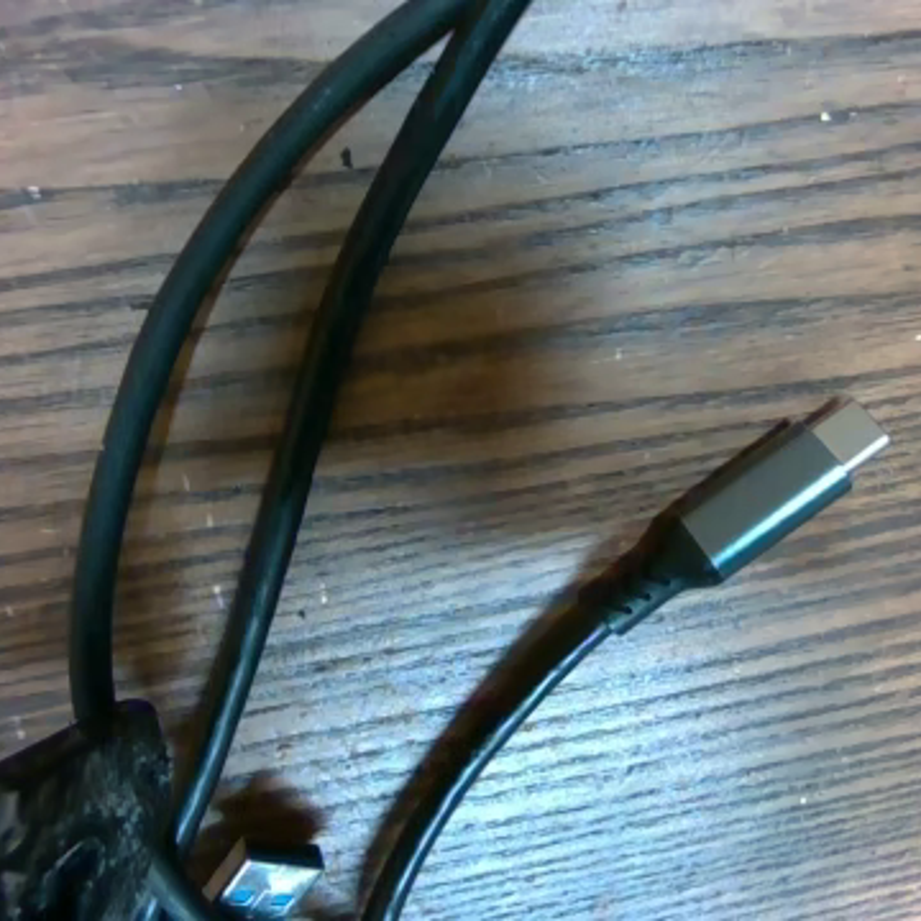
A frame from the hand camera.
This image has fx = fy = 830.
If an object sitting exactly at the photo's centre swapped places with the grey plug seen at column 784, row 487, which way would the grey plug seen at column 784, row 487 move, right or left?
Left
Is it accurate to tell a viewer of this photo that the blue-tongued USB plug seen at column 264, row 881 sits on the left side of the grey plug seen at column 784, row 487?
Yes
To centre the blue-tongued USB plug seen at column 264, row 881 in a zoomed-in view, which direction should the view window pan, left or right?
Left
